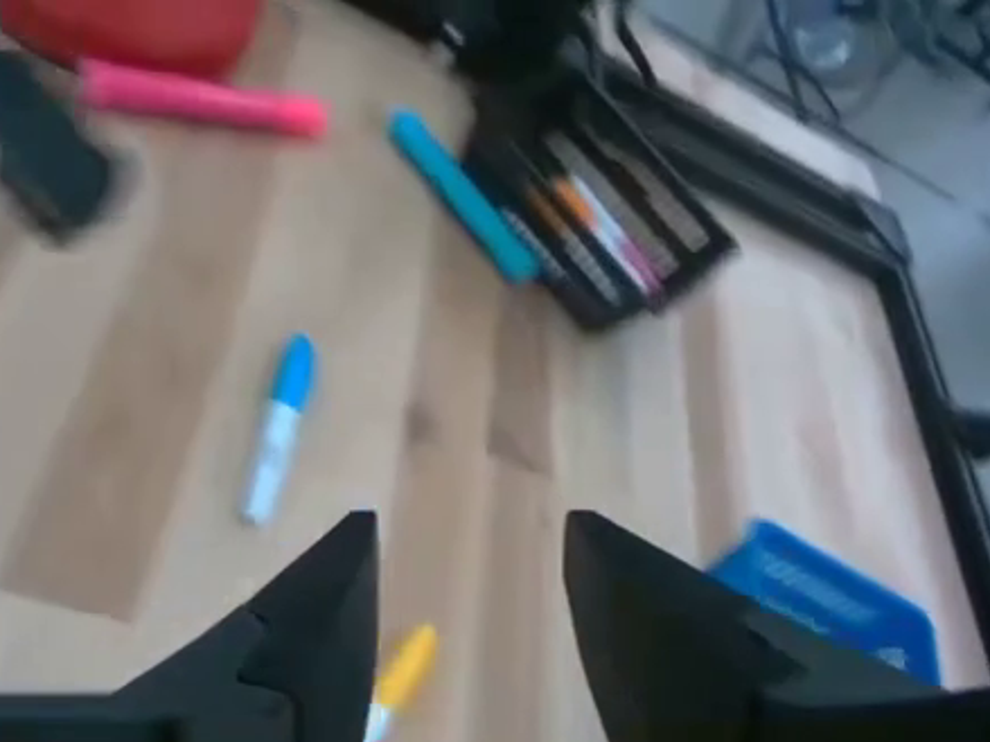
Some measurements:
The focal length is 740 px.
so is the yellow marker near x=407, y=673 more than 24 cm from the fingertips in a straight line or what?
No

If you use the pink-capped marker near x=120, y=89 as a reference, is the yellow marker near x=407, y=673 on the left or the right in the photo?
Right

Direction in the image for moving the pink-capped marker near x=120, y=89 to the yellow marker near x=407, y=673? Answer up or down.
Down

